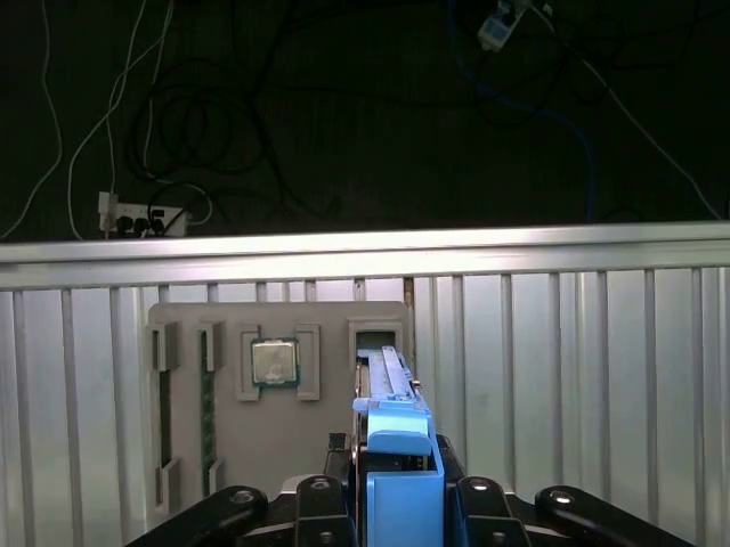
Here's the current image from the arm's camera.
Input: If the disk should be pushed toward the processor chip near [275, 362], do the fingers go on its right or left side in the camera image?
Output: Right
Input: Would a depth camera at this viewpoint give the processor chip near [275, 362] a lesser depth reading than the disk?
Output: No
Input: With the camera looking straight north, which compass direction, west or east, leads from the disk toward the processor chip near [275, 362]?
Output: West
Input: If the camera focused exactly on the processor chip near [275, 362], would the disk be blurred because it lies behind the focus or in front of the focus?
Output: In front of the focus
